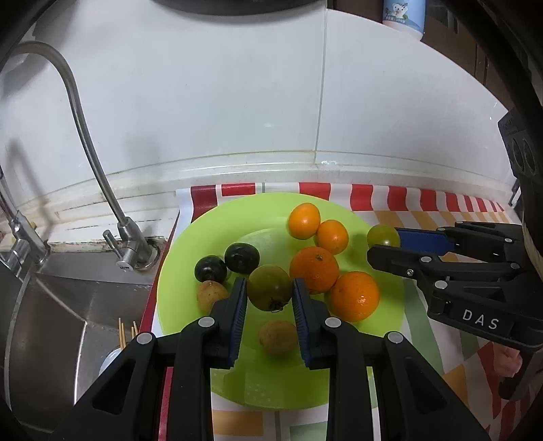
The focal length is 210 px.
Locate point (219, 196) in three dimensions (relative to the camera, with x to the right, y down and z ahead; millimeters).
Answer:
(-61, -41, 249)

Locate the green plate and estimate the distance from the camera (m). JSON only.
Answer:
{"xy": [210, 237], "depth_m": 0.203}

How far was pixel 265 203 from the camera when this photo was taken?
0.770 feet

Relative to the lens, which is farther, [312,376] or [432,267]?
[312,376]

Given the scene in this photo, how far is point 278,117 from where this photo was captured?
0.209m

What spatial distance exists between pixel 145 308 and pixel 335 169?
10.48 inches

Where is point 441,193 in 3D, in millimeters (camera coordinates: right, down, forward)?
(304, -65, 270)

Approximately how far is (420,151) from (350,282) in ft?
0.834

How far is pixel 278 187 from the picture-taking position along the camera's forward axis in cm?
25.0

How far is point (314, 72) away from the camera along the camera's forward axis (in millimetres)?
171

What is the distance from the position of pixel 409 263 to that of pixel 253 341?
0.123 metres

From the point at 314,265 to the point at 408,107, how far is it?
243mm

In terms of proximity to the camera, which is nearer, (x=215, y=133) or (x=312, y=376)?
(x=312, y=376)

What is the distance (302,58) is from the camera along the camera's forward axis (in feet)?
0.523

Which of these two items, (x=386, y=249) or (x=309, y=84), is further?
(x=309, y=84)

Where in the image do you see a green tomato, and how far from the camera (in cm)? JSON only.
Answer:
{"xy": [269, 287], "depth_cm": 11.3}

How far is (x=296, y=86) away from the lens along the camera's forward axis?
0.183m

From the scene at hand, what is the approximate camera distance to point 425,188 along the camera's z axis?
26.9 cm

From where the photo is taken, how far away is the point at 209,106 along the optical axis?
191 mm
